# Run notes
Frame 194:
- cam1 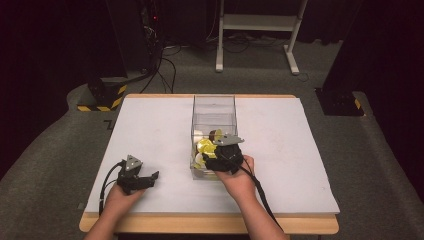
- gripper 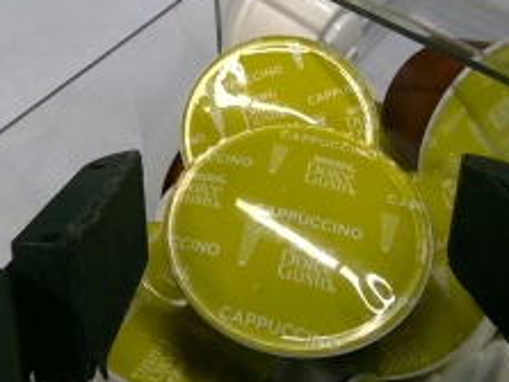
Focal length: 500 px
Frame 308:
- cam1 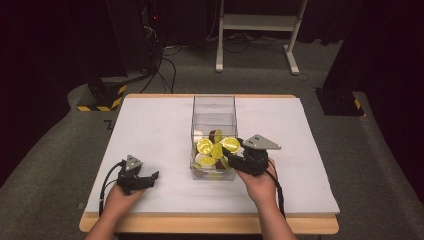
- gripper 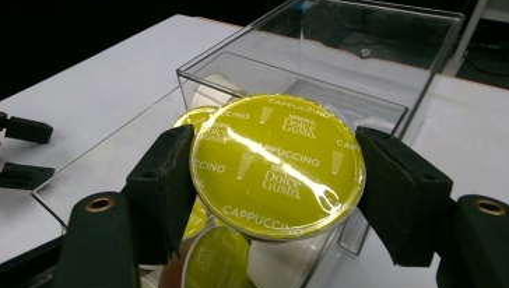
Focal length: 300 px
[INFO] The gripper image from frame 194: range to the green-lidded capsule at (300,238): 9.7 cm
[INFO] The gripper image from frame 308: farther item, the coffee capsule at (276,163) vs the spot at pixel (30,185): the spot at pixel (30,185)
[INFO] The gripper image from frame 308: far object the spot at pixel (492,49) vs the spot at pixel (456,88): the spot at pixel (492,49)
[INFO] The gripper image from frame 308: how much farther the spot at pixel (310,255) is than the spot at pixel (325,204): 4.4 cm
